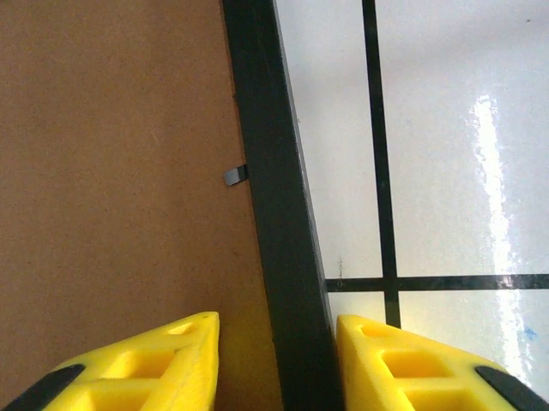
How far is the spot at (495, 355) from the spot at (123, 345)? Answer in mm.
My estimate is 93 mm.
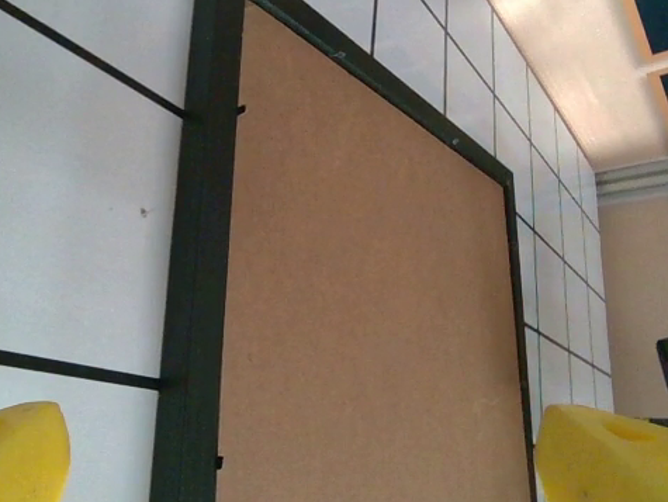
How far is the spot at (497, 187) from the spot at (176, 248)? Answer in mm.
My estimate is 326 mm.
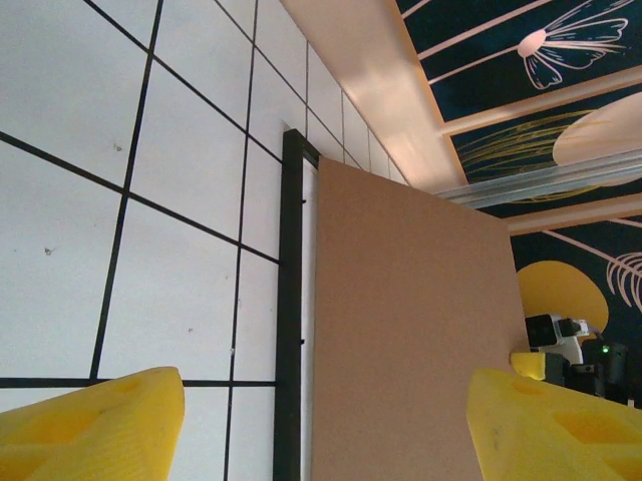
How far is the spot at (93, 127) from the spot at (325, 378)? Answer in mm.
My estimate is 254 mm.
